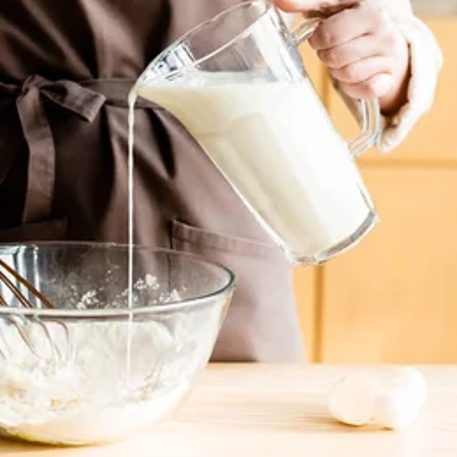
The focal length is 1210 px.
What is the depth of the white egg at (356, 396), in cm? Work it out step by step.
Edges: (354, 373), (354, 425)
Real span: about 3.8 cm
Span in pixels = 425 - 373 = 52 px
Depth = focal length * real span / span in pixels = 1210 * 3.8 / 52 = 88.4 cm
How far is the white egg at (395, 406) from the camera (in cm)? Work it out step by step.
Edges: (373, 404), (423, 404)
Real span: about 3.6 cm
Span in pixels = 423 - 373 = 50 px
Depth = focal length * real span / span in pixels = 1210 * 3.6 / 50 = 87.1 cm
